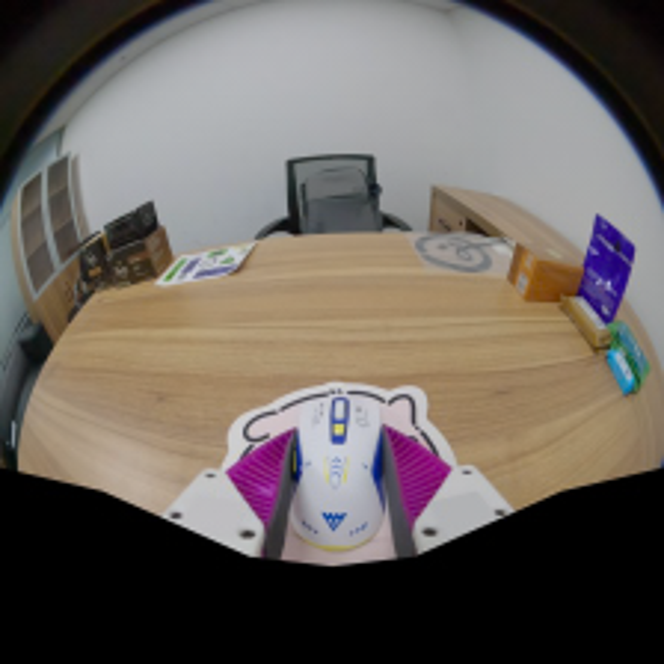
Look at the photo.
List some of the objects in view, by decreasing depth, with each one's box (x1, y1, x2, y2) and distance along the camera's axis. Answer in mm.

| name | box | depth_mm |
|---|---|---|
| black office chair | [255, 154, 412, 240] | 998 |
| wooden cabinet | [430, 187, 584, 264] | 918 |
| white mouse pad | [406, 231, 513, 279] | 455 |
| brown cardboard box | [110, 225, 172, 288] | 434 |
| white mouse pad | [222, 382, 456, 468] | 212 |

